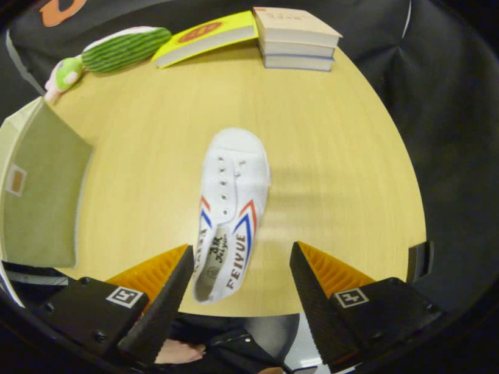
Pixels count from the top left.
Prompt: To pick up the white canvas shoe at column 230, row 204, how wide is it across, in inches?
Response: 2.8 inches

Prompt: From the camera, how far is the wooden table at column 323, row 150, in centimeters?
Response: 29.9 centimeters

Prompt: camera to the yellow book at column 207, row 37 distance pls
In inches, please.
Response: 13.4 inches

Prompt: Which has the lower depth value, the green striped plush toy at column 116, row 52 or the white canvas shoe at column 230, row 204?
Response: the white canvas shoe

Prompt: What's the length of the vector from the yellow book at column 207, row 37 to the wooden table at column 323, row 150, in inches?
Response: 14.8 inches

